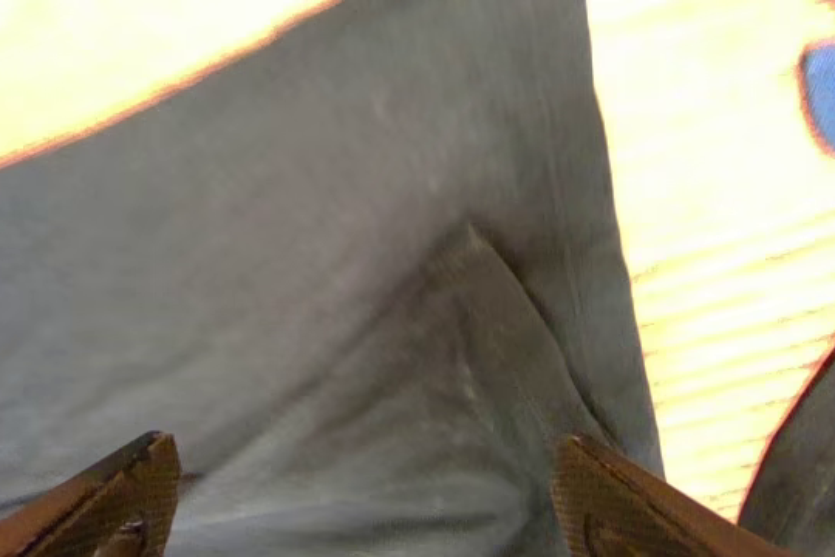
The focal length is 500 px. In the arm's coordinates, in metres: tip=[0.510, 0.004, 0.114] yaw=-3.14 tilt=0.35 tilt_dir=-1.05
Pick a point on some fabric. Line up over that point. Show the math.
Fabric: pixel (186, 280)
Where the gripper would land: (416, 327)
Offset right in the image ≈ -0.105 m
Offset up in the image ≈ 0.016 m
Image right, in the arm's axes = (cos(yaw), sin(yaw)) = (cos(-3.14), sin(-3.14)) = (-1.000, -0.002)
Image up, in the arm's axes = (-sin(yaw), cos(yaw)) = (0.002, -1.000)
Move = offset right × image right + offset up × image up = -0.105 × (-1.000, -0.002) + 0.016 × (0.002, -1.000) = (0.105, -0.016) m
Target = tip + move = (0.510, 0.004) + (0.105, -0.016) = (0.615, -0.012) m
Distance to move = √(0.105² + (-0.016)²) = 0.106 m
Lined up before moving (within 0.02 m)? 0.106 ≥ 0.02, so no
